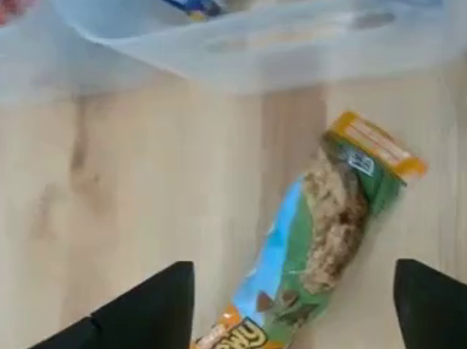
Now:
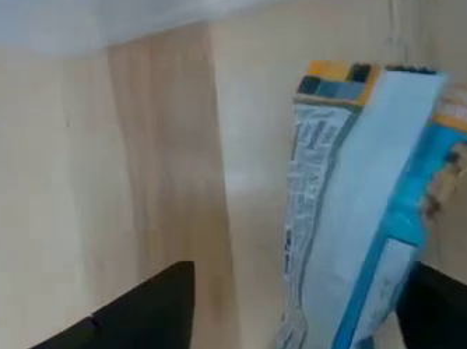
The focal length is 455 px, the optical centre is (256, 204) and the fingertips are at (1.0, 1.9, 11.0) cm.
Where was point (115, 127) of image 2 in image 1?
[258, 143]
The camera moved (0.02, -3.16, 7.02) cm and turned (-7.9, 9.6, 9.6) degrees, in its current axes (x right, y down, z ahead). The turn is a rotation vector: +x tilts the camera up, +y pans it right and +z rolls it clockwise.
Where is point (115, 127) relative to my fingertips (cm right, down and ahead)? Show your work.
Match in image 1: (258, 143)
Lens distortion: small
Without the rotation = (258, 143) rotated by (7.9, -9.6, -9.6) degrees = (164, 83)
Disparity in x = 164 − 115 = 49 px
Pixels from centre = 164 − 256 = -92 px
Depth = (focal length × move right − pixels from centre × move ahead) ÷ disparity = (455 × 0.02 − (-92) × 7.02) ÷ 49 = (9.1 − (-645.84)) ÷ 49 = 654.94 ÷ 49 = 13.4 cm
Right of the camera = (x − centre x) × depth ÷ focal length = (115 − 256) × 13.4 ÷ 455 = -4.2 cm
Down from the camera = (y − centre y) × depth ÷ focal length = (127 − 204) × 13.4 ÷ 455 = -2.3 cm
From the fingertips = (right, down, depth) − fingertips = (-4.2, -2.3, 13.4) − (1.0, 1.9, 11.0) = (-5.2, -4.2, 2.4) cm
Would the fingertips close on that exact spot? no
